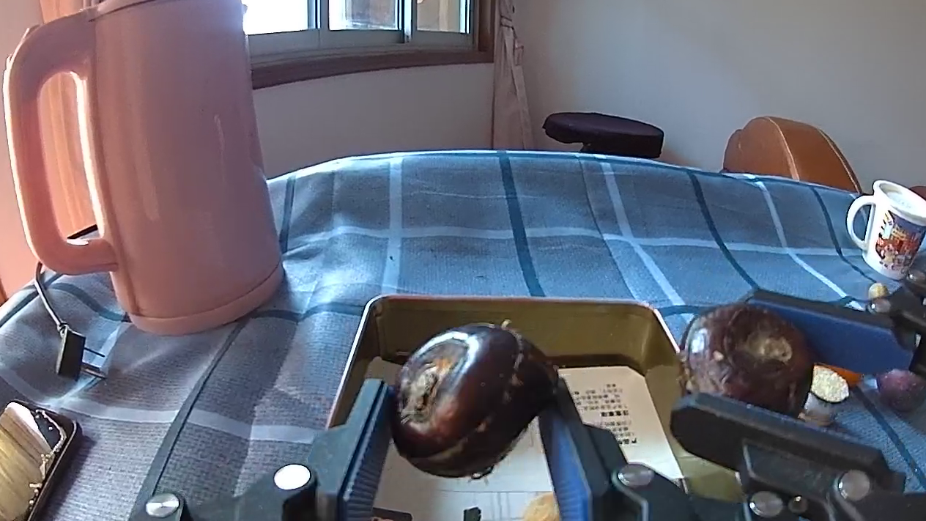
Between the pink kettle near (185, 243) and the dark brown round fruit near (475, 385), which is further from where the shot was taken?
Checking the dark brown round fruit near (475, 385) against the pink kettle near (185, 243), the farther from the camera turns out to be the pink kettle.
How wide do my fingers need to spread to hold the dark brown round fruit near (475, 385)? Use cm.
A gripper closing on the dark brown round fruit near (475, 385) needs an opening of about 4.1 cm.
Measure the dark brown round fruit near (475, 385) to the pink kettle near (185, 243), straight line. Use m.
The distance from the dark brown round fruit near (475, 385) to the pink kettle near (185, 243) is 0.242 m.
